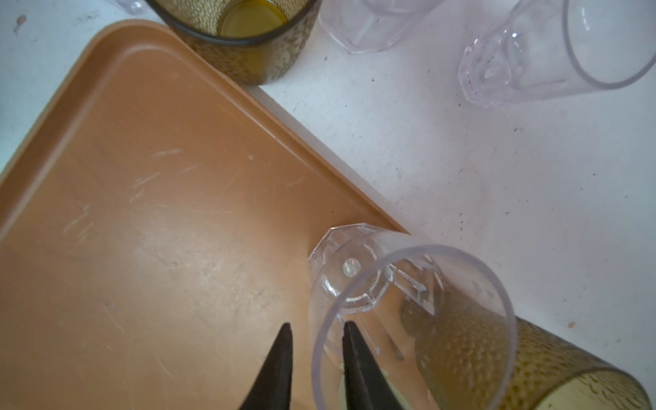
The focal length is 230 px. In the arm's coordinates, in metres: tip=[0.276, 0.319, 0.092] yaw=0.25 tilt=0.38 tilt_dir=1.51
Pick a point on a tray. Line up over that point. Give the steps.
Tray: at (169, 204)
Where the gripper would land: (299, 266)
Error right in the picture ≈ -0.085 m
Error up in the picture ≈ 0.044 m
Picture right, in the arm's axes = (cos(yaw), sin(yaw)) = (cos(0.25), sin(0.25)) = (0.969, 0.247)
Picture up, in the arm's axes = (-sin(yaw), cos(yaw)) = (-0.247, 0.969)
Move = error right × picture right + error up × picture up = -0.085 × (0.969, 0.247) + 0.044 × (-0.247, 0.969) = (-0.093, 0.022) m
Target = tip + move = (0.276, 0.319) + (-0.093, 0.022) = (0.183, 0.341) m
Distance to move = √((-0.093)² + 0.022²) = 0.096 m
Lined up before moving (within 0.02 m)? 0.096 ≥ 0.02, so no
